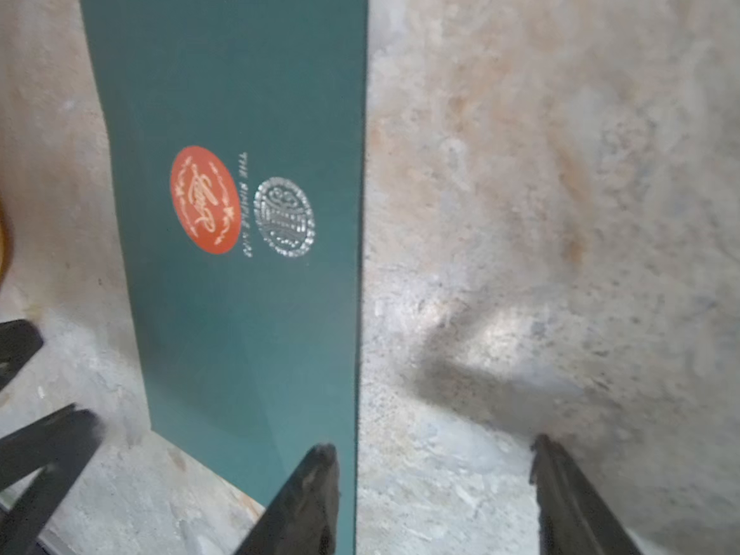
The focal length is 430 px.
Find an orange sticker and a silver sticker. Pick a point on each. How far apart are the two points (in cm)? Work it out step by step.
Orange sticker: at (204, 197), depth ≈ 13.6 cm
Silver sticker: at (284, 216), depth ≈ 12.0 cm
Difference across the image ≈ 3.1 cm
Depth difference = 13.6 - 12.0 = 1.6 cm
Straight-line distance = √(difference across the image² + depth difference²) = √(3.1² + 1.6²) = 3.5 cm
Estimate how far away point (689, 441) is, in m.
0.08
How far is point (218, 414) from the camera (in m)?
0.16
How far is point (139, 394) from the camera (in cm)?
19.1
